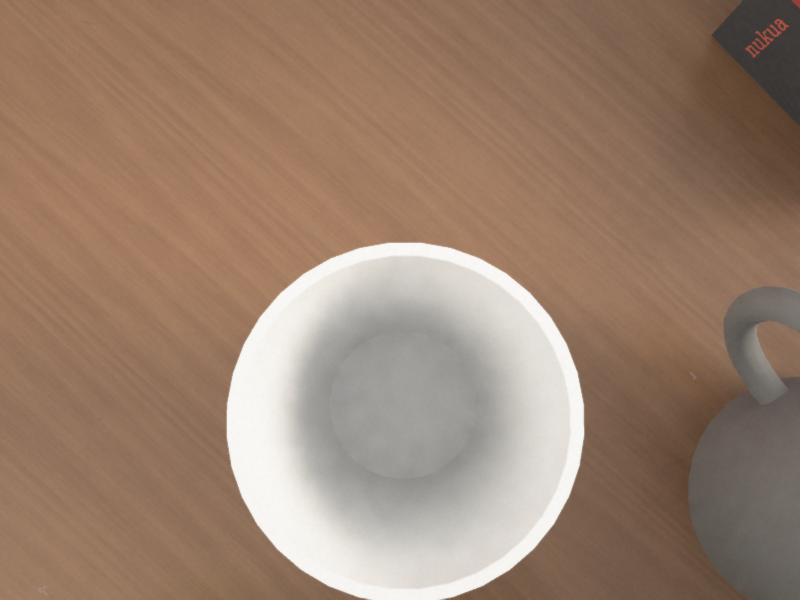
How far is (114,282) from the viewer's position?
12.10 inches

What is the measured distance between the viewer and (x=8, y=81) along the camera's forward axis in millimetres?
314

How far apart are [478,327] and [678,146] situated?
12.0 cm

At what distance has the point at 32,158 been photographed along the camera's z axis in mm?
311

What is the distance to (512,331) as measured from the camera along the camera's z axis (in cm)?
22.1

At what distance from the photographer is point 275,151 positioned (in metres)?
0.312

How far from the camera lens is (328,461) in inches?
10.61

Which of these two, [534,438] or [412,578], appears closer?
[412,578]

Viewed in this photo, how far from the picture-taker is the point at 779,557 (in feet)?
0.755

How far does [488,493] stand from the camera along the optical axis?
0.239 metres

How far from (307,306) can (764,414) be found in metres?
0.151

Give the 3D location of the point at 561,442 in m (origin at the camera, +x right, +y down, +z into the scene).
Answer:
(0.038, 0.034, 0.201)

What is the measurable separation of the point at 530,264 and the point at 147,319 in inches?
5.46

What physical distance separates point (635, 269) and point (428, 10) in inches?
4.79

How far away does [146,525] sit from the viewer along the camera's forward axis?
0.300 meters

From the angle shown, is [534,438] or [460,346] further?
[460,346]

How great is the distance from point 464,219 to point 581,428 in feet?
0.423

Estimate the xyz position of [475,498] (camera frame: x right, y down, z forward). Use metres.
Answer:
(0.021, 0.056, 0.243)

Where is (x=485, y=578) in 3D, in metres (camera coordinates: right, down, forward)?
(0.019, 0.063, 0.193)

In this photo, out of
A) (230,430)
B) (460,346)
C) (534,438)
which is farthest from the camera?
(460,346)

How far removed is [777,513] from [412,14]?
208mm

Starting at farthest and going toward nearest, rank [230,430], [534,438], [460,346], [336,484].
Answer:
[460,346], [336,484], [534,438], [230,430]

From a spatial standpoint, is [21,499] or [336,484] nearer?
[336,484]
